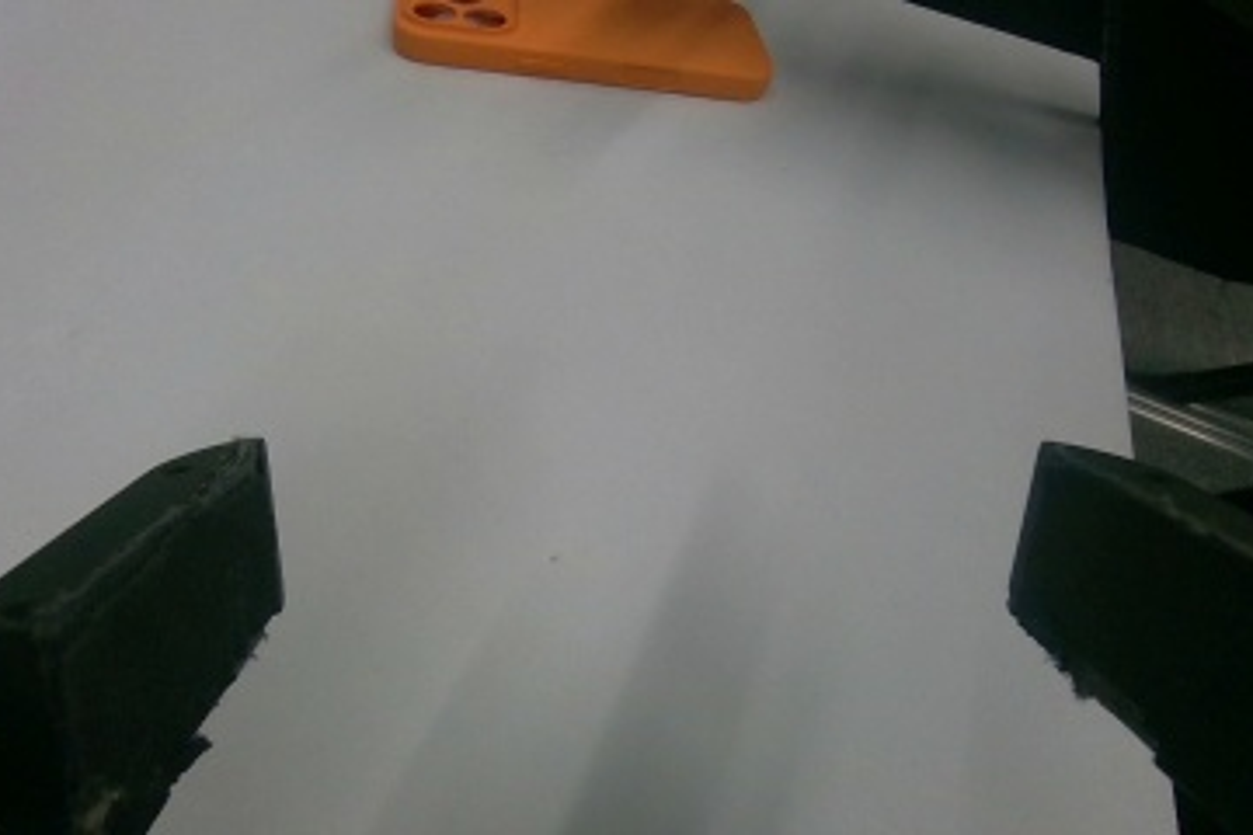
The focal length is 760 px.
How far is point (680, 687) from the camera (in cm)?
14.9
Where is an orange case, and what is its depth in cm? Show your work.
Pixel: (589, 40)
Endpoints: (395, 50), (767, 50)
Size in the image = 767 - 395 = 372 px
Actual size ≈ 15.3 cm
Distance = focal length × actual size / size in the image = 760 × 15.3 / 372 = 31.3 cm
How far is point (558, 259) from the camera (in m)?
0.23
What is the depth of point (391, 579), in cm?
15.3
